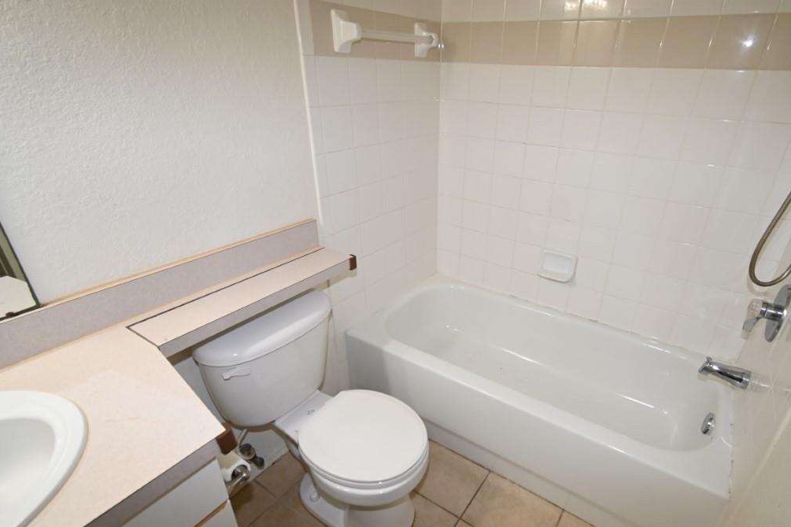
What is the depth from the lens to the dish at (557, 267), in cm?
194.4
